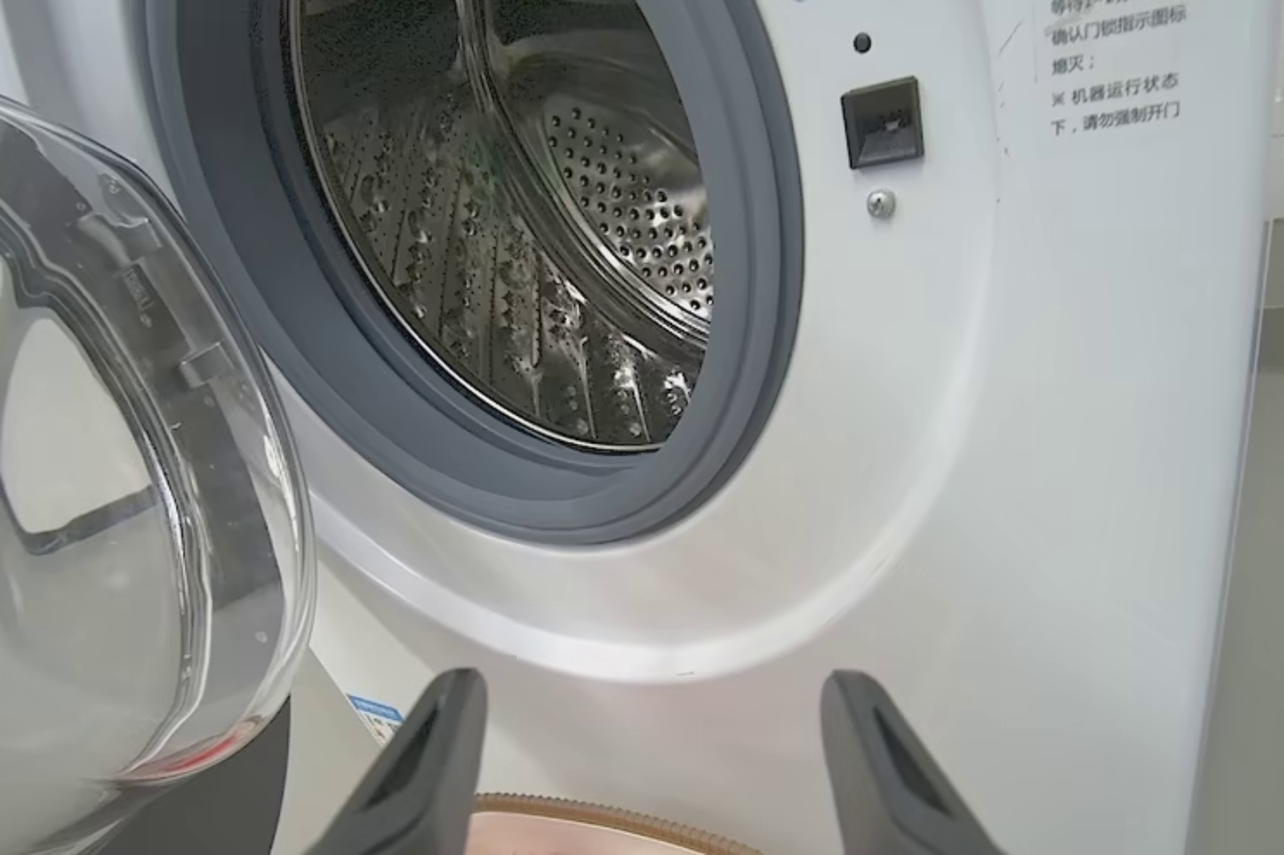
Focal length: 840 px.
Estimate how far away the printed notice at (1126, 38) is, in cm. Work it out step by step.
Real size ~ 3.2 cm
Endpoints: (1041, 38), (1182, 38)
Apparent size = 1182 - 1041 = 141 px
Distance from the camera = focal length * real size / apparent size = 840 * 3.2 / 141 = 19.1 cm
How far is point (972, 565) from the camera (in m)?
0.31
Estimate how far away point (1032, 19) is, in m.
0.21
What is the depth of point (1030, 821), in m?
0.38
